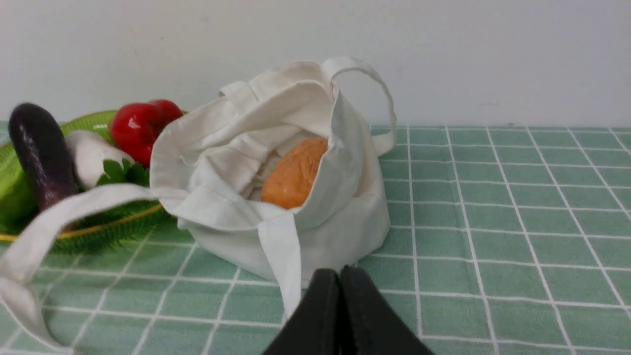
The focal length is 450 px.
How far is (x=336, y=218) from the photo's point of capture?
324 millimetres

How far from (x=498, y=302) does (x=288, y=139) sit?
0.859 ft

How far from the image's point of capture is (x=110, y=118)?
21.47 inches

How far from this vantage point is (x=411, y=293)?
1.103 ft

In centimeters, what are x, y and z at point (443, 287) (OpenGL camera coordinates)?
(9.0, -7.7, -33.9)

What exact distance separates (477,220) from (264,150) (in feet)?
0.70

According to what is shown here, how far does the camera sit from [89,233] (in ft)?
1.24

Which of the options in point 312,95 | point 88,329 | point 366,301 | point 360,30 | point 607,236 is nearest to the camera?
point 366,301

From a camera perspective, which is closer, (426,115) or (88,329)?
(88,329)

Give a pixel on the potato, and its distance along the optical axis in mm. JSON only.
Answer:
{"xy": [294, 173], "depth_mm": 373}

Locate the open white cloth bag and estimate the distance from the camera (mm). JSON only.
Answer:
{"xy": [340, 231], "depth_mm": 332}

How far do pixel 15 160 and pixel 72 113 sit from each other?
21.2 centimetres

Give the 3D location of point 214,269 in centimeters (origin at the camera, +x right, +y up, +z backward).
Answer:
(-9.1, -7.0, -37.2)

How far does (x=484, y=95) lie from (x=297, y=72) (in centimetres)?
24.8

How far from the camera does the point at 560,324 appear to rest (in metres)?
0.31

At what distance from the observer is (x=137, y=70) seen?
1.906ft

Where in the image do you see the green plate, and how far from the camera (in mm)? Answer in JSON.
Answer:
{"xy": [114, 230], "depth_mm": 389}

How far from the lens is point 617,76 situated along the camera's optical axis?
50.8 cm

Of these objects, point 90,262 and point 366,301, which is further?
point 90,262

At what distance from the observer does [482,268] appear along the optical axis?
354 mm
